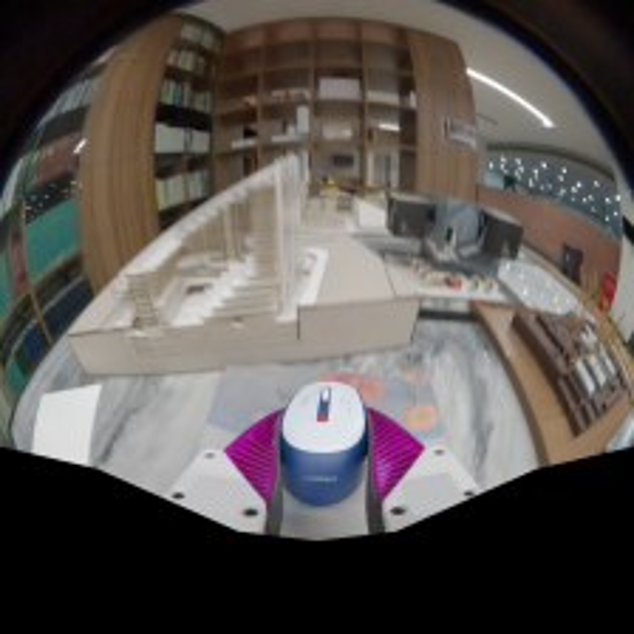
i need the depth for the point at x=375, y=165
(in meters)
4.899 meters

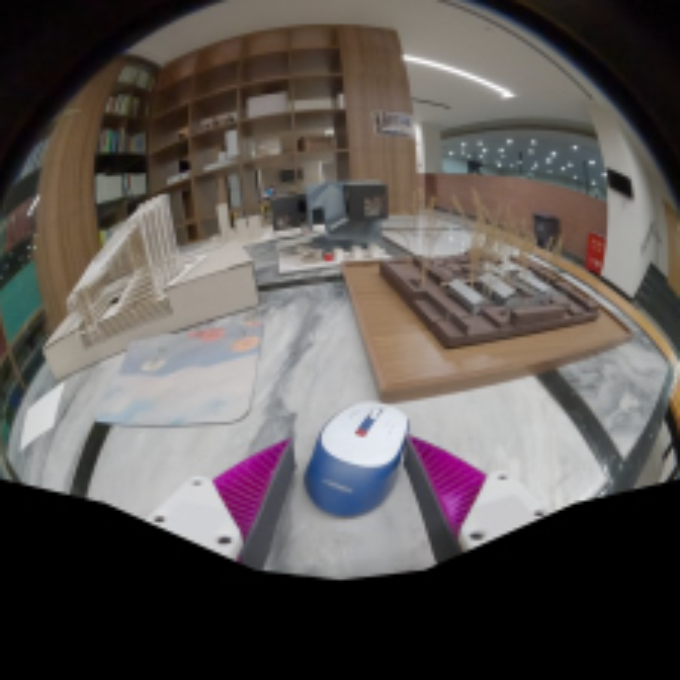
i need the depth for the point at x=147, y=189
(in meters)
1.816 meters

